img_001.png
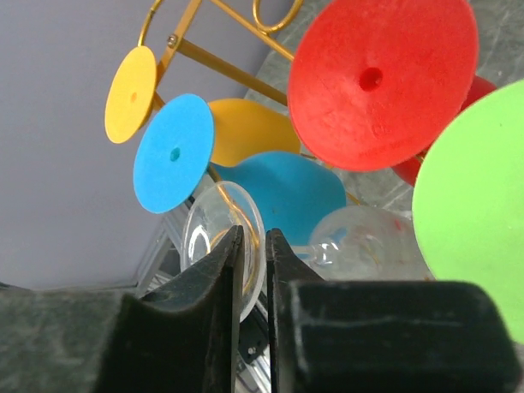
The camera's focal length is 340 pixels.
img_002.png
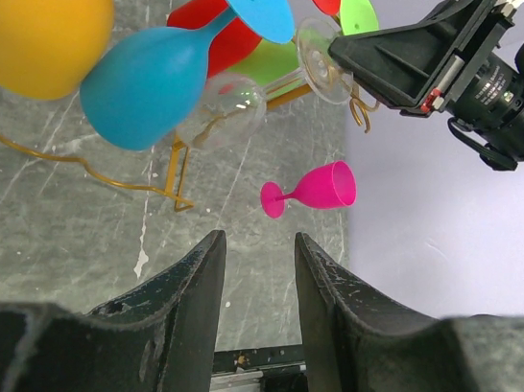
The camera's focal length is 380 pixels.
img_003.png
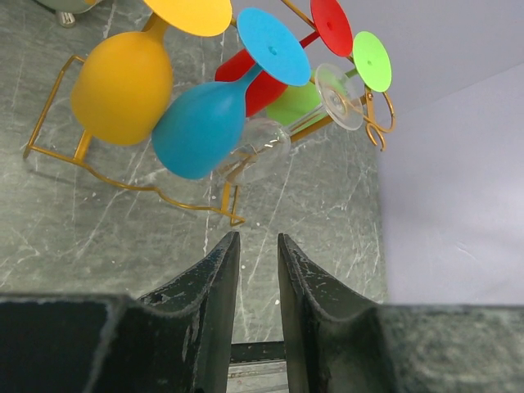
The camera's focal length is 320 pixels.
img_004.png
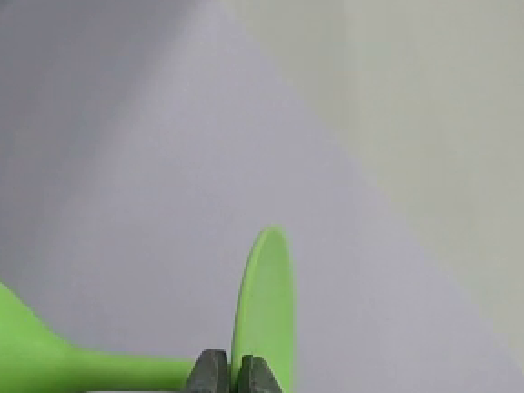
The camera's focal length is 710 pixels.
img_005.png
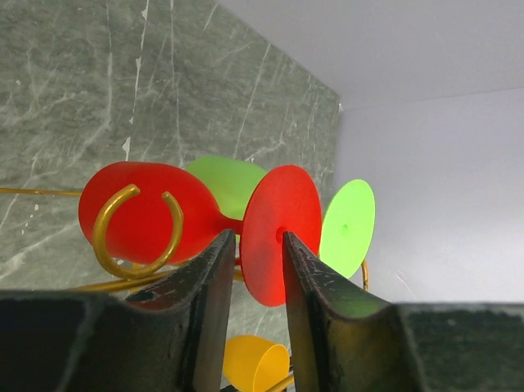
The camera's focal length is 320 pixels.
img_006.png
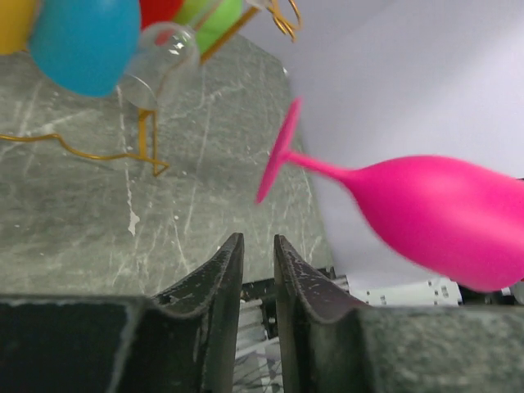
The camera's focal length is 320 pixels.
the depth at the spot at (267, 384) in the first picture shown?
The camera is 56.7cm from the spot at (267, 384) in the first picture shown.
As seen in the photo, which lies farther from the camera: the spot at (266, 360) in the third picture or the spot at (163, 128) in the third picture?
The spot at (266, 360) in the third picture.
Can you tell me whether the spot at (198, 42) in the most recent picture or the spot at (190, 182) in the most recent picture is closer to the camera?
The nearer one is the spot at (198, 42) in the most recent picture.
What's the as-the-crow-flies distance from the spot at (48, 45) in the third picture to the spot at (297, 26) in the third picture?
Close to 53.8cm.
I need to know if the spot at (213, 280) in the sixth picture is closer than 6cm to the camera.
No.
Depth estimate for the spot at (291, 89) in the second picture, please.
The camera is 41.0cm from the spot at (291, 89) in the second picture.
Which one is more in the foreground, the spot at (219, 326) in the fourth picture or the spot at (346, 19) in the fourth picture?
Looks like the spot at (219, 326) in the fourth picture.
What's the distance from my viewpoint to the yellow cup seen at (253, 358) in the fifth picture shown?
About 43.9cm.
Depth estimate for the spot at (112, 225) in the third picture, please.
Somewhere near 47.2cm.
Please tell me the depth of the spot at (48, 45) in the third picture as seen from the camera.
About 47.0cm from the camera.
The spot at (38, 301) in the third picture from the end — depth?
Around 85.7cm.
